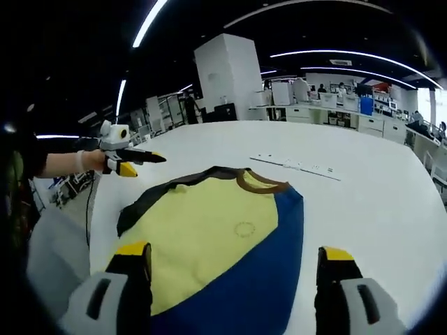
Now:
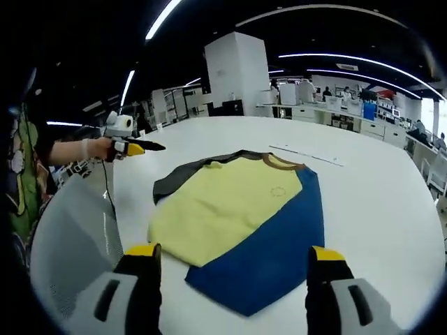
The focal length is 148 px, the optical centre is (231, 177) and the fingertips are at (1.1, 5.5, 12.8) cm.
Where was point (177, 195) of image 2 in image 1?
[134, 229]
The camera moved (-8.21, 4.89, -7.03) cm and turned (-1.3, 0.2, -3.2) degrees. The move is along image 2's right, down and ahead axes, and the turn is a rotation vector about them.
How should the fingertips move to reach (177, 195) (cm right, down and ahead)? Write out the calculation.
Same point in image 1: (134, 229)
Lens distortion: too large to triangulate
Depth by eye ≈ 30.8 cm
Right of the camera ≈ -12.1 cm
Down from the camera ≈ 4.0 cm
From the fingertips = (right, down, depth) - fingertips = (-12.1, 4.0, 30.8) - (1.1, 5.5, 12.8) = (-13.2, -1.5, 18.0) cm
If I closed now, would that point be between the fingertips? no
